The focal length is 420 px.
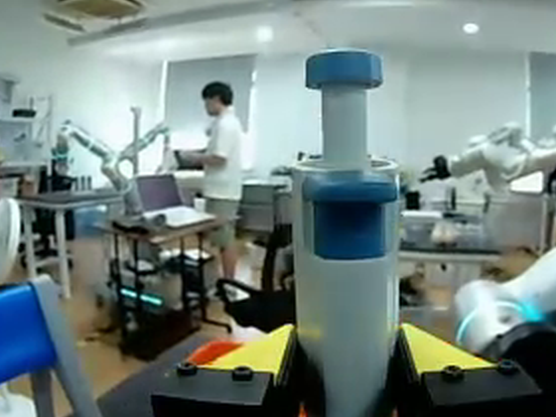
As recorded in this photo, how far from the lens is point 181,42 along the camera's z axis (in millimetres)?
4879

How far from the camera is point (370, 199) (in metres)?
0.083

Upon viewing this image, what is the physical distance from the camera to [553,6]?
110.75 inches

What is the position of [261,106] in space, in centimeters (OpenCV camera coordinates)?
(-23.9, -133.9, 546.2)

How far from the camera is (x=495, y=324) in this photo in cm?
39.8

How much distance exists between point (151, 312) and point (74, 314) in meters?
0.634

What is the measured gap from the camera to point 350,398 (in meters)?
0.091

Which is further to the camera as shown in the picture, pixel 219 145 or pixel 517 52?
pixel 517 52

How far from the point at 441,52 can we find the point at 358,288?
5.263 metres

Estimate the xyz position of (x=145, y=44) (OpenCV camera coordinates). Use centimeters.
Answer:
(-175.2, -203.4, 493.9)

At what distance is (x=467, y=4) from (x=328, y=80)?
3892mm

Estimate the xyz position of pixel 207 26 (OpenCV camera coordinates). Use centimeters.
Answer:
(-81.2, -193.0, 422.4)

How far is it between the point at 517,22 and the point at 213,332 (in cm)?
383.8

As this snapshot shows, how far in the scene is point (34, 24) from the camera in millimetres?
4056

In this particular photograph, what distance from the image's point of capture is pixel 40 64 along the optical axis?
4.303 m

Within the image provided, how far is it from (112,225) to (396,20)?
332.5cm

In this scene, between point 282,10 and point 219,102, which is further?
point 282,10

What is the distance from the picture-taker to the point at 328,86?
0.284 ft

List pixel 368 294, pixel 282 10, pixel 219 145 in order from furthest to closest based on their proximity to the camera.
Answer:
1. pixel 282 10
2. pixel 219 145
3. pixel 368 294

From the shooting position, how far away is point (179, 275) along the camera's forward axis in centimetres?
273.2

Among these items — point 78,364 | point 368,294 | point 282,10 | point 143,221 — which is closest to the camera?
point 368,294

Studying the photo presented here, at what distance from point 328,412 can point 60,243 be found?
3.276m

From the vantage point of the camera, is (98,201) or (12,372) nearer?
(12,372)
